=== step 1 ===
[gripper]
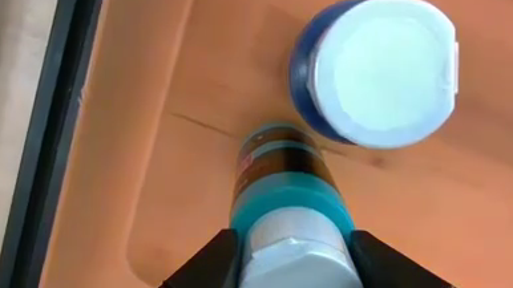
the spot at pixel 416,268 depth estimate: 80 millimeters
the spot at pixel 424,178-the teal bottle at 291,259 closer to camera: the teal bottle at 291,259
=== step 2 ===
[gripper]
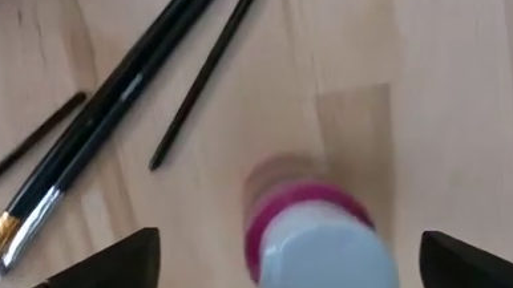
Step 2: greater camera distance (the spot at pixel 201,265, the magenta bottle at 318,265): the spot at pixel 201,265
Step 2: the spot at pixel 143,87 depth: 175 millimeters
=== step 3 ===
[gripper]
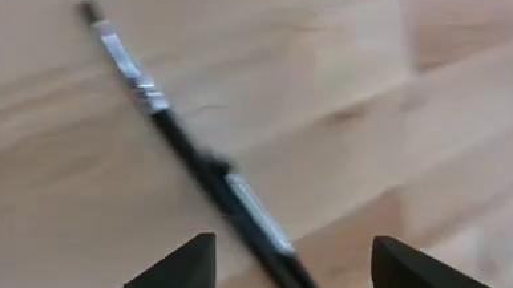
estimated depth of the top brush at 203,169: 150 millimeters
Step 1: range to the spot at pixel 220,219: 185 millimeters
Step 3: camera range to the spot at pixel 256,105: 159 millimeters
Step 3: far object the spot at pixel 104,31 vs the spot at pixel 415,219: the spot at pixel 415,219
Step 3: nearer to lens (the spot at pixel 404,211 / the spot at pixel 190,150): the spot at pixel 190,150
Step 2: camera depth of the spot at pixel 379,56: 180 millimeters
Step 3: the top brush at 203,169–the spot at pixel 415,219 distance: 116 millimeters
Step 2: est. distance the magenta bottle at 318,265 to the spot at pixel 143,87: 119 millimeters
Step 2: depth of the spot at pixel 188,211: 180 millimeters
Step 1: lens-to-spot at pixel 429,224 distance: 182 millimeters
